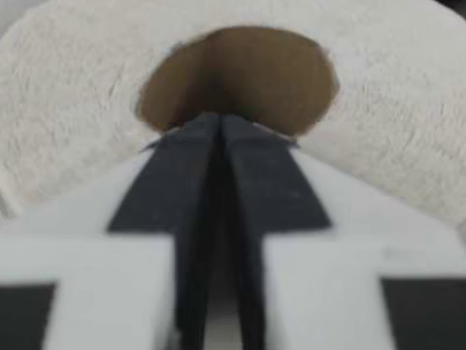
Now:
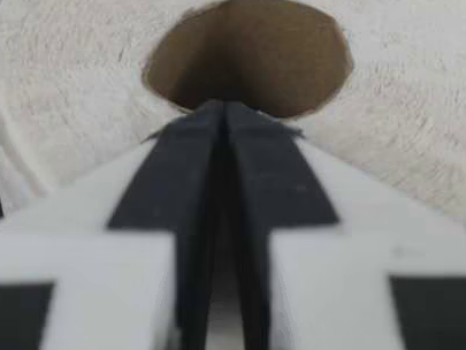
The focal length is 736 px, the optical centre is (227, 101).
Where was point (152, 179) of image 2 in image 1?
on the gripper
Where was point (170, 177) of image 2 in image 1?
on the gripper
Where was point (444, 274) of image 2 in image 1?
on the gripper
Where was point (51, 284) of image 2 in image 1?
on the gripper
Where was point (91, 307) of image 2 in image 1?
on the gripper
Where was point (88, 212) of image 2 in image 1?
on the gripper
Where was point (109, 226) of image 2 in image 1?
on the gripper
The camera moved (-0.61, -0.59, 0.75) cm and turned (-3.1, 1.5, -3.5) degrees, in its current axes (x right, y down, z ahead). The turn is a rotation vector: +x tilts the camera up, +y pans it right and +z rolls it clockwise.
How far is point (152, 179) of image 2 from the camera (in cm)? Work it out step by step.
Same point in image 1: it moves with the camera, so can't triangulate
Depth by eye ≈ 8.2 cm
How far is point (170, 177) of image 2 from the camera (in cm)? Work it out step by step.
Same point in image 1: it moves with the camera, so can't triangulate
Depth by eye ≈ 8.3 cm
